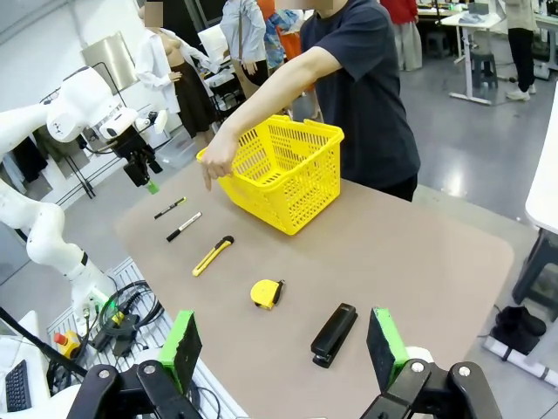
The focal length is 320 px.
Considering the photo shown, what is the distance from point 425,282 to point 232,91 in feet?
10.193

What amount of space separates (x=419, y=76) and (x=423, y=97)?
2.440 ft

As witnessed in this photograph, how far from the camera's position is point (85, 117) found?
1.861 ft

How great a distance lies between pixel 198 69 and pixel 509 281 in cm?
275.2

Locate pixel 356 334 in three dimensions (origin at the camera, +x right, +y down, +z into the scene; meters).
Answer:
(0.140, 0.216, 0.539)

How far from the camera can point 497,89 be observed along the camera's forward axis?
112.97 inches

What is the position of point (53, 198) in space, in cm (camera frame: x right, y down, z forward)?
(-325.4, -25.4, 374.1)

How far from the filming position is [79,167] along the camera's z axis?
12.674ft

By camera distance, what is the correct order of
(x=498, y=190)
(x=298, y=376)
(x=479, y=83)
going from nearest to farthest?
1. (x=298, y=376)
2. (x=498, y=190)
3. (x=479, y=83)

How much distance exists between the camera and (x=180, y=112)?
2.370 metres

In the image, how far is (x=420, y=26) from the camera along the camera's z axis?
12.557 ft

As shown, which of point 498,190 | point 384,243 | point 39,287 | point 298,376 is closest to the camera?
point 298,376

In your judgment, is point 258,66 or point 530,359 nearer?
point 530,359

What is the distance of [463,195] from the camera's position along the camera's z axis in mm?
1950

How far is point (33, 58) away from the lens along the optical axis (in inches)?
111.14

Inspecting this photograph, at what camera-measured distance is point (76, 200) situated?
3.944 m

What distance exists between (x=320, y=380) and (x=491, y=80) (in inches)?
147.29

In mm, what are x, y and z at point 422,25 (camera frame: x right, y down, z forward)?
(2154, -2863, 3806)

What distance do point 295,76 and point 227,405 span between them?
764 mm

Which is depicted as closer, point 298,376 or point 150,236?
point 298,376

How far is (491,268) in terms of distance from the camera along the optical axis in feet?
1.752

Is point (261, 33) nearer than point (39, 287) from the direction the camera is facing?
Yes

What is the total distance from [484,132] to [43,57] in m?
5.161
